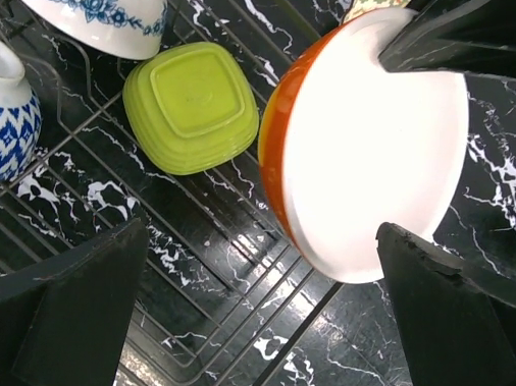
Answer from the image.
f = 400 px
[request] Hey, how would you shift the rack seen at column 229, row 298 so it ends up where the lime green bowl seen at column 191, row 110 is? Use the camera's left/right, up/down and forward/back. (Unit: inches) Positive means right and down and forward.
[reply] (-0.9, -6.2, -2.4)
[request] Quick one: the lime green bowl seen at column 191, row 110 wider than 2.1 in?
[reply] yes
